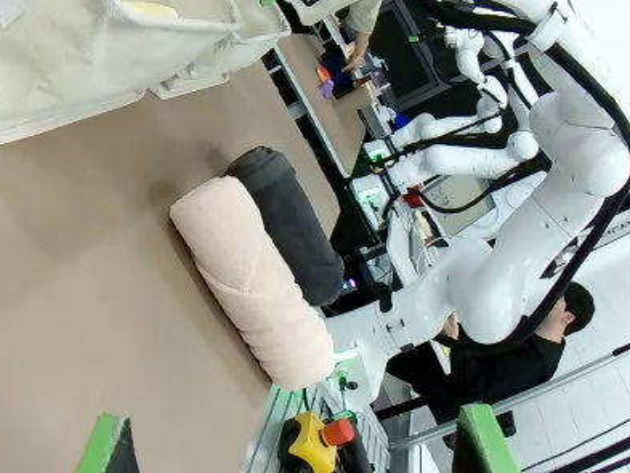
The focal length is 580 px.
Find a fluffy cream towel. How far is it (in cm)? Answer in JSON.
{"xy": [244, 270], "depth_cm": 51.9}
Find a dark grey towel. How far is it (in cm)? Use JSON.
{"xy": [262, 167], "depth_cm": 65.8}
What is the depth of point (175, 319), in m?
0.473
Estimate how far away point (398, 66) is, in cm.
447.9
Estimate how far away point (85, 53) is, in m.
0.313
